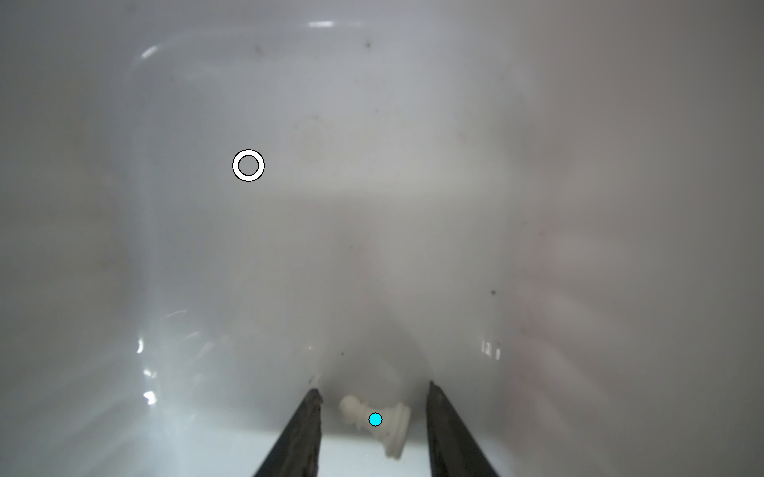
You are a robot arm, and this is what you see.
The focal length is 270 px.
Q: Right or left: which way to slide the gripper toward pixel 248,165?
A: left
